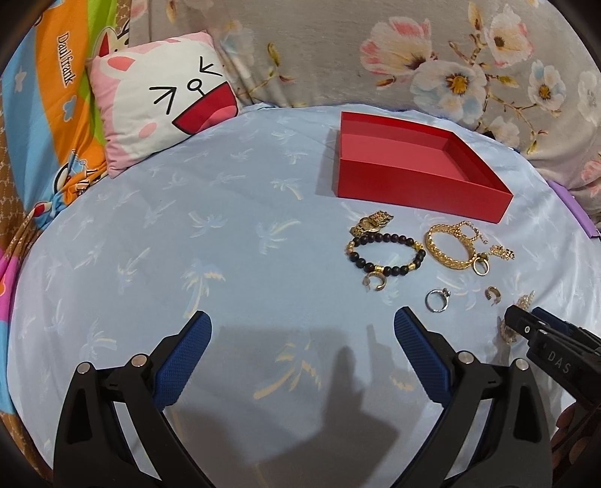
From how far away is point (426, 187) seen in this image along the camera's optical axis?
229 mm

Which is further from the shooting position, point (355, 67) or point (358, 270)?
point (355, 67)

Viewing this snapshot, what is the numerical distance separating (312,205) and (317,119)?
309 millimetres

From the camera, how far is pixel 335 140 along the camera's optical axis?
1.278 feet

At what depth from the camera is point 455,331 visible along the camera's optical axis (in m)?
0.14

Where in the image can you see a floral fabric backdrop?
[413,56]

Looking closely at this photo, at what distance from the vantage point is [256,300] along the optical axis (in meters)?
0.17

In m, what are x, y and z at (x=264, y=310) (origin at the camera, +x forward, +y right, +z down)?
(0.161, -0.026, 0.048)

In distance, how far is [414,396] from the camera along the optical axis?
0.11 m

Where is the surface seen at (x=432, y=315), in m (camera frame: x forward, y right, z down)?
(0.153, 0.103, 0.056)

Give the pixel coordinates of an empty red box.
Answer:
[417,169]

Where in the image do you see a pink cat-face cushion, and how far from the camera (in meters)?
[158,94], 0.334 meters

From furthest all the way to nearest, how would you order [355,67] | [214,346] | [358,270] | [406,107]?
1. [406,107]
2. [355,67]
3. [358,270]
4. [214,346]

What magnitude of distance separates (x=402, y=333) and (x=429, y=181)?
19.0 cm

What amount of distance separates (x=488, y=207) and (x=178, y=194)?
1.337 feet

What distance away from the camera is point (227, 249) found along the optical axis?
0.20m

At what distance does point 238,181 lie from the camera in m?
0.29

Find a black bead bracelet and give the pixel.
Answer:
(387, 253)

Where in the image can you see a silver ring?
(438, 300)

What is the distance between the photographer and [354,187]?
248 mm

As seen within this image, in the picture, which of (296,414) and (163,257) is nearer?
(296,414)

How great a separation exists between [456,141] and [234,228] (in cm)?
43.4
